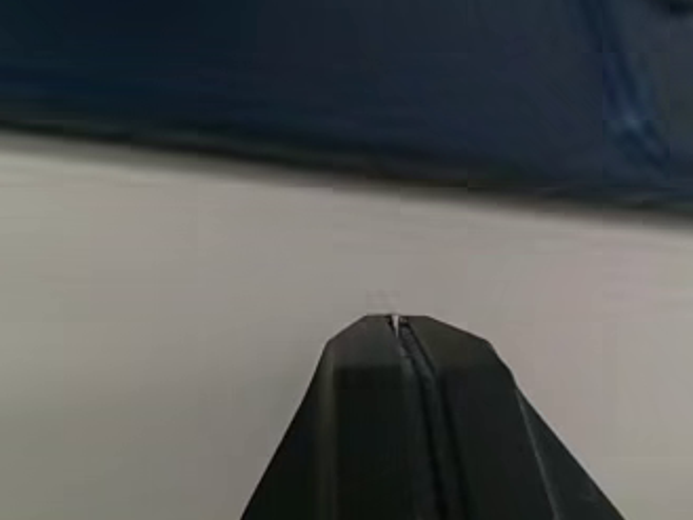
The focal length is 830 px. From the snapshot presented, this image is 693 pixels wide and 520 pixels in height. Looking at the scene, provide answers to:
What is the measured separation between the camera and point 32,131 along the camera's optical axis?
0.127 meters

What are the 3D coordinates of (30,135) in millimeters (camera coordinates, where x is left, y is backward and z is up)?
(49, -126, 19)

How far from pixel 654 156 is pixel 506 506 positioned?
133 millimetres

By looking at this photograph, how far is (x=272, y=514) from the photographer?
0.066 meters

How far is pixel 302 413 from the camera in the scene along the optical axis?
74mm

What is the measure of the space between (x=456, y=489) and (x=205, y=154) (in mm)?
87

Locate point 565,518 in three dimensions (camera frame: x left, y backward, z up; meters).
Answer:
(-0.017, -0.063, -0.020)

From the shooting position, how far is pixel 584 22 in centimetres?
18.5

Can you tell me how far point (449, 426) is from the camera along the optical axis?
0.224 feet

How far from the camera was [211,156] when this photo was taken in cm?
13.7

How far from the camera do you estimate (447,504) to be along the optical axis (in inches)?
2.46

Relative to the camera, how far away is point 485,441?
6.8 cm

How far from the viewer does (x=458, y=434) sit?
0.222ft

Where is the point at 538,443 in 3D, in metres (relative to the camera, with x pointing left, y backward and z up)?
(-0.016, -0.069, -0.015)
